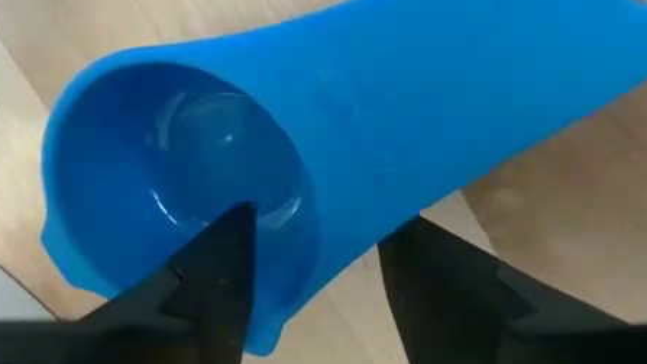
<question>Distance from the end of the fingers to the blue measuring cup at pixel column 251, row 160, please. Answer in millimetres.</question>
<answer>26</answer>
